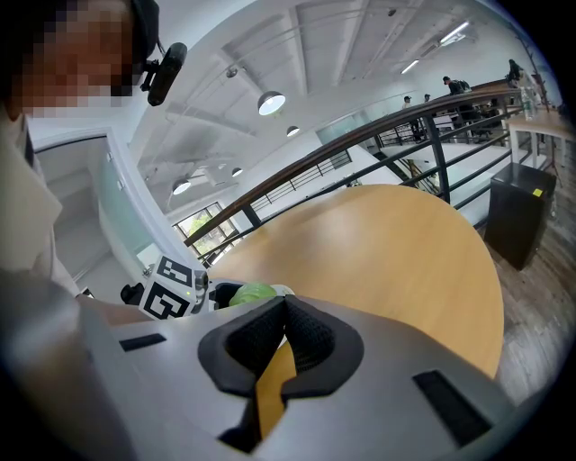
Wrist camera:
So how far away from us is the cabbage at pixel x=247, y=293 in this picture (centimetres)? 20.7
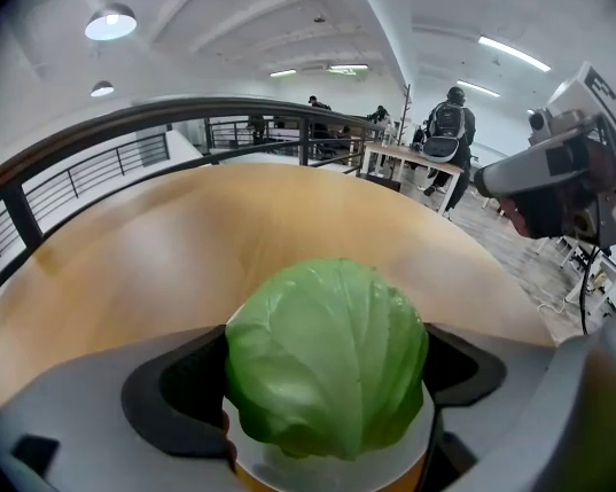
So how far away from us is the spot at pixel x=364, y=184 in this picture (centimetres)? 39.2
